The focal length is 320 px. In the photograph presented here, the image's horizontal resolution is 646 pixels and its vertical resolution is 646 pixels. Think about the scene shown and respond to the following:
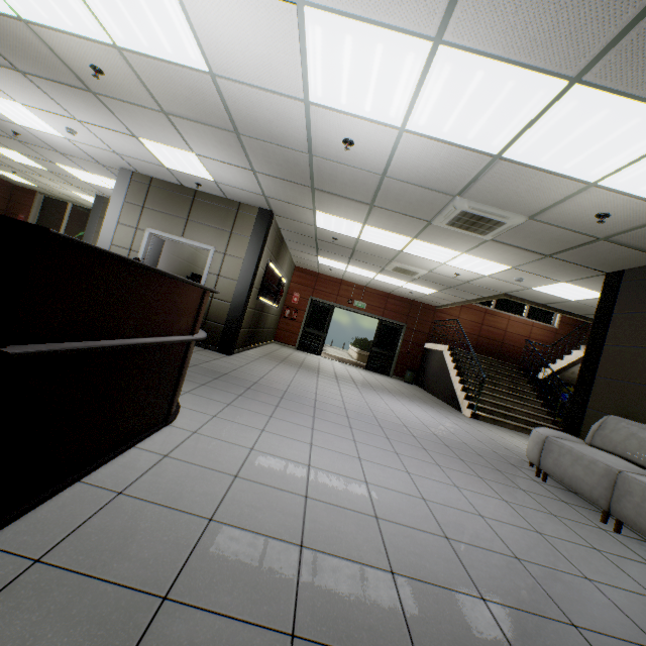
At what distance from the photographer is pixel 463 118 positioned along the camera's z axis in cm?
289

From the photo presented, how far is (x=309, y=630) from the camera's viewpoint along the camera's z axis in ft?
4.11

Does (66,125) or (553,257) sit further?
(66,125)

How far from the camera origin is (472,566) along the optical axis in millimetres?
1966

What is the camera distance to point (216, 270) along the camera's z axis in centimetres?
705

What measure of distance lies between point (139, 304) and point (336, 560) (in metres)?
1.74

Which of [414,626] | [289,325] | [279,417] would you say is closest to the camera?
[414,626]

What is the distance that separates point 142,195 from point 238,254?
97.5 inches

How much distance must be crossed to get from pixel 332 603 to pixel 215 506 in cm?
80

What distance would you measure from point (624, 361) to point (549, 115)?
382cm

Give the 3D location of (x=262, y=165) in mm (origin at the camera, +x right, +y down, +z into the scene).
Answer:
(-922, -2424, 4957)

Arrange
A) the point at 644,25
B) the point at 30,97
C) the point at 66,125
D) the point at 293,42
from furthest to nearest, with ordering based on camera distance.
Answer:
the point at 66,125 > the point at 30,97 > the point at 293,42 > the point at 644,25

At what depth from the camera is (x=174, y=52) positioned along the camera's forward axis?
3.12 m

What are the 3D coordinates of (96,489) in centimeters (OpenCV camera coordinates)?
(-119, 87, 169)

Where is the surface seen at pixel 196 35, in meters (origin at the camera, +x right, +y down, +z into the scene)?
(-1.12, -2.53, 2.85)

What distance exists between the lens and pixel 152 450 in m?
2.23

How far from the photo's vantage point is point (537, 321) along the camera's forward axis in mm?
13406

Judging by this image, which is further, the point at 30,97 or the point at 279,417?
the point at 30,97

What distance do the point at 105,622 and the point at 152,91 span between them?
4.86 metres

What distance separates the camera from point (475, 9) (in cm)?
199

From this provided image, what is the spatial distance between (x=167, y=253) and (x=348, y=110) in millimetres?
7928

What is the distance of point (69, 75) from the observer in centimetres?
403

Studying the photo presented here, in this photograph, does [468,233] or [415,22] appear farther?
[468,233]
